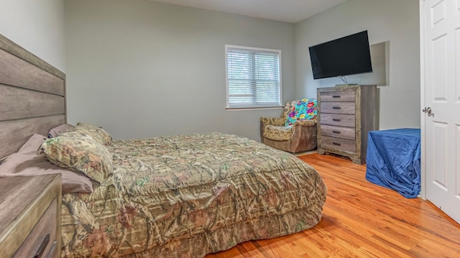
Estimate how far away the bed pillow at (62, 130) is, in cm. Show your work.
Opposite edges: (47, 137), (72, 124)
True size ≈ 26.0 cm
Size in the image = √((72 − 47)² + (137 − 124)²) = 28 px
Focal length ≈ 230 px
Depth = focal length × true size ÷ size in the image = 230 × 26.0 ÷ 28 = 213.6 cm
